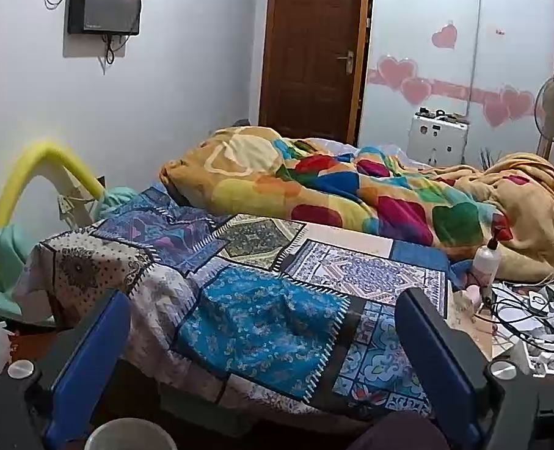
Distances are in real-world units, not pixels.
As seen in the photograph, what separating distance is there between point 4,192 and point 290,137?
2.61 metres

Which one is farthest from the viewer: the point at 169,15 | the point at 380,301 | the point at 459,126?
the point at 459,126

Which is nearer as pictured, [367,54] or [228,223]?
[228,223]

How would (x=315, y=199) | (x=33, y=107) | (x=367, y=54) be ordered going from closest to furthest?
(x=315, y=199) → (x=33, y=107) → (x=367, y=54)

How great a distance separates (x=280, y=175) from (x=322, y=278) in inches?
18.87

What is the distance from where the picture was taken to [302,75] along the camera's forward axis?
10.205 ft

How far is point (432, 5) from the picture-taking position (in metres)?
2.10

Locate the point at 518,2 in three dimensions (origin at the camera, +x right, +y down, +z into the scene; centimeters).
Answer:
(175.7, -152.5, 190.1)

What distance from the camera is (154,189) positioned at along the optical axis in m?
1.06

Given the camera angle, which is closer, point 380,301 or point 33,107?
point 380,301

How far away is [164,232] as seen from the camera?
77.9cm

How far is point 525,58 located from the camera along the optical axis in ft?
6.72

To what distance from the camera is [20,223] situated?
117.9 cm

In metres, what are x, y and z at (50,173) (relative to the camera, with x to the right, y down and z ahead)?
(-0.906, -0.192, 1.292)

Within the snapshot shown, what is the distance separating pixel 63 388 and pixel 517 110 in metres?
2.90

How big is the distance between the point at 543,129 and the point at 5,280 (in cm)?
269.1

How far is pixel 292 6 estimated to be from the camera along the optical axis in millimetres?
2895

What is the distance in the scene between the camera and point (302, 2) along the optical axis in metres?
2.85

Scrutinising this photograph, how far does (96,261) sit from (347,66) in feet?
9.44

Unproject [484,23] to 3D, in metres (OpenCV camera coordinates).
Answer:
(1.477, -1.366, 2.045)

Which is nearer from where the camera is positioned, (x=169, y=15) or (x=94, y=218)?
(x=94, y=218)

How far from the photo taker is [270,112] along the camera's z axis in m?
3.33

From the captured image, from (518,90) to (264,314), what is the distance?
8.392 ft
